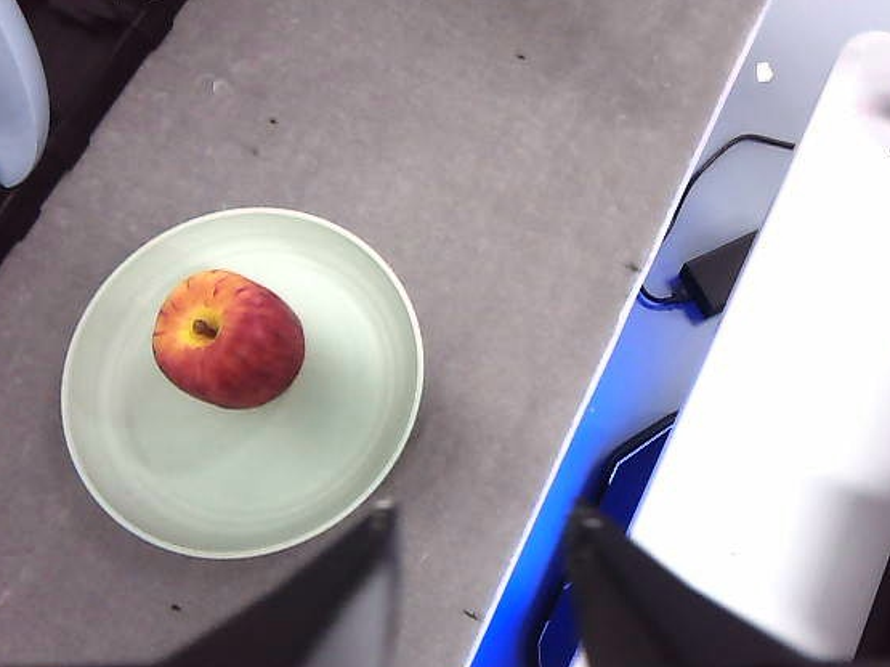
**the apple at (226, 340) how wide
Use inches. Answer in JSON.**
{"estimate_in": 3}

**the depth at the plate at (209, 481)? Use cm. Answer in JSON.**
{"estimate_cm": 40}

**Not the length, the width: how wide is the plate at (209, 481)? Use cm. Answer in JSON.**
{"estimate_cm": 20}

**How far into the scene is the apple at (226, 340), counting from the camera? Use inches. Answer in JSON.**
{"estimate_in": 14}

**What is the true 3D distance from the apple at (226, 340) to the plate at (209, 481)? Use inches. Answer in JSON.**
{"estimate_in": 4}

